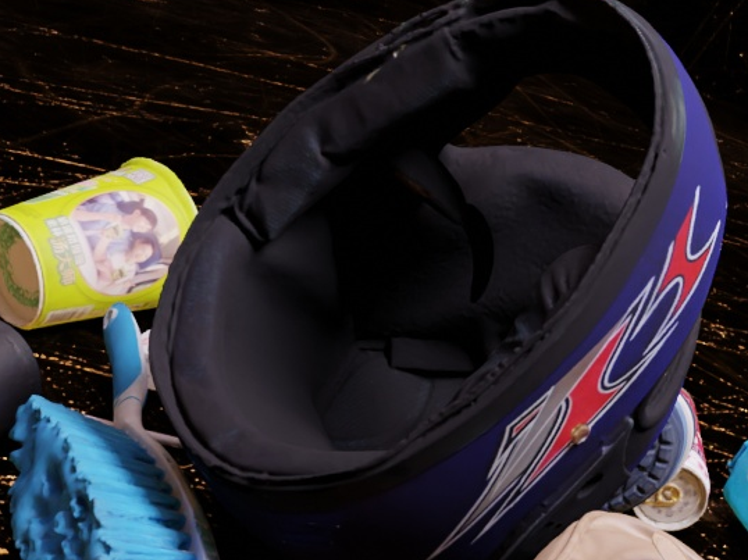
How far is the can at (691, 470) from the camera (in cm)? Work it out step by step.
Opposite edges: (688, 392), (638, 519)
Real size ≈ 9.3 cm
Size in the image = √((688 - 638)² + (519 - 392)²) = 136 px
Focal length ≈ 1280 px
Distance = focal length · real size / size in the image = 1280 · 9.3 / 136 = 87.5 cm
